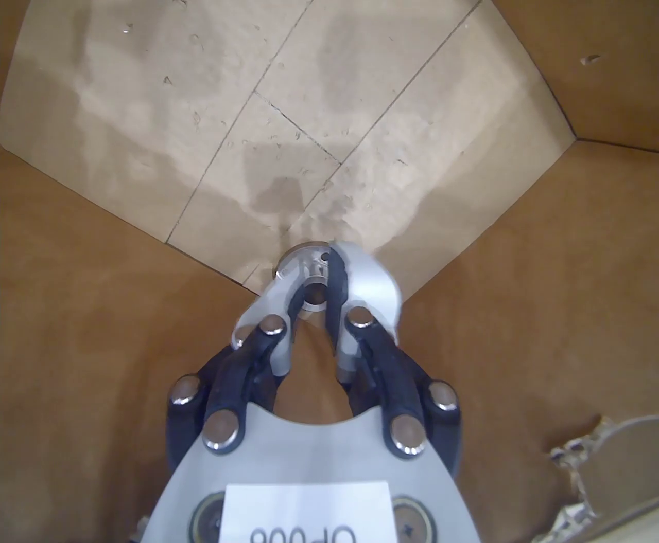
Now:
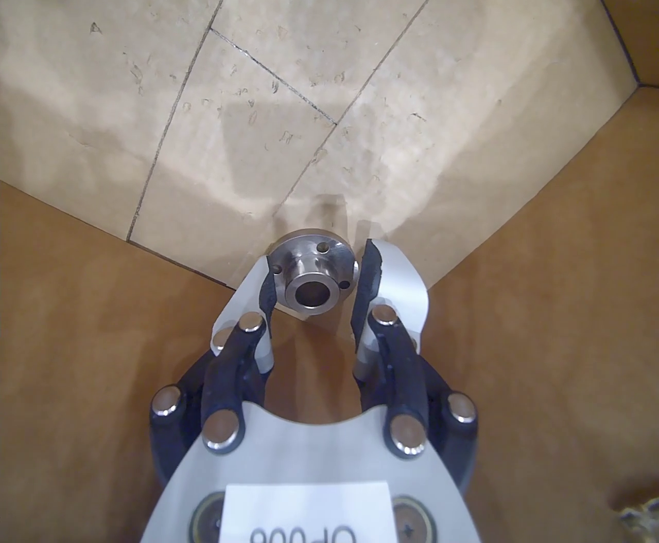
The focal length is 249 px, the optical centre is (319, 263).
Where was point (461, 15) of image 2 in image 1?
[434, 92]
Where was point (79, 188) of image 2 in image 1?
[132, 198]
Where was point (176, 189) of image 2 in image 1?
[213, 204]
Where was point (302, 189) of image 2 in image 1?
[312, 211]
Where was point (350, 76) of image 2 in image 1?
[352, 131]
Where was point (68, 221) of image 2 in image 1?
[120, 224]
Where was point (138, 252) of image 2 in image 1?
[174, 253]
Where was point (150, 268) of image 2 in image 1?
[184, 266]
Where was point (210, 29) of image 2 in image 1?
[254, 91]
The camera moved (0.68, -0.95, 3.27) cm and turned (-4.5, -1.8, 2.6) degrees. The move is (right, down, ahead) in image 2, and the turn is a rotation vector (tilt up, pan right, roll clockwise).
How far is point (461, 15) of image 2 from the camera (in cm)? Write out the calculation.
Same point in image 1: (434, 92)
Lens distortion: too large to triangulate
Depth by eye ≈ 8.7 cm
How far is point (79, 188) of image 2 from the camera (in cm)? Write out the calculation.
Same point in image 1: (132, 198)
Lens distortion: too large to triangulate
Depth by eye ≈ 11.7 cm
